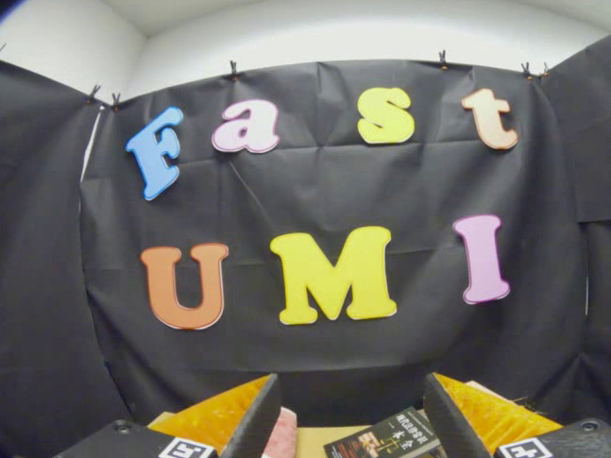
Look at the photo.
| the dark book at (381, 445) z distance from camera | 19.6 inches. |
| point (520, 251) depth (from camera) | 31.9 inches. |
| point (449, 99) depth value | 36.2 inches. |
| distance point (449, 99) to the dark book at (381, 445) | 48.6 inches. |
| measured depth of point (571, 244) | 30.0 inches. |
| line length point (520, 251) to point (209, 195) | 40.9 inches. |
